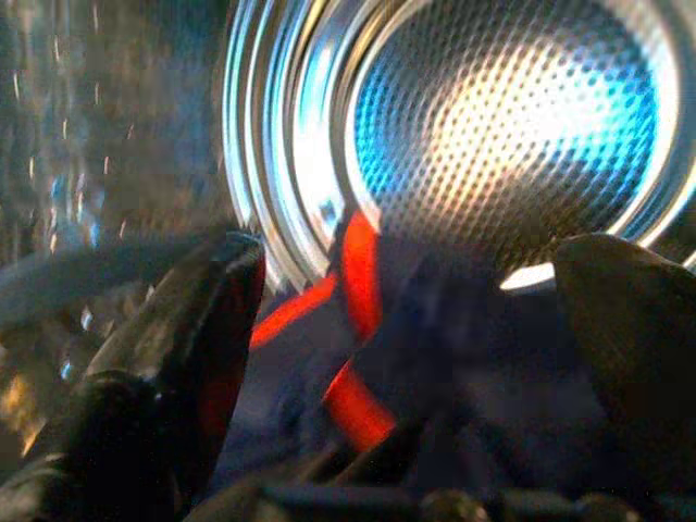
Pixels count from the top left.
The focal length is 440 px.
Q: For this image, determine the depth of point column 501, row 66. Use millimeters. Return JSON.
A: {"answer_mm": 469}
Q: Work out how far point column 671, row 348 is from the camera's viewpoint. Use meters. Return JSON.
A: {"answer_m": 0.065}
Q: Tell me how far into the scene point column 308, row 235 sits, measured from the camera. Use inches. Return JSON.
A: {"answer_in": 21.6}
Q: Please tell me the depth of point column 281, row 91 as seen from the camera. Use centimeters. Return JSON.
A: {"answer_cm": 53.4}
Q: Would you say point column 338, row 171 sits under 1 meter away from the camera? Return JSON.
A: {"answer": true}
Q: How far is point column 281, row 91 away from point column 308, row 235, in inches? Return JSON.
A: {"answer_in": 7.0}
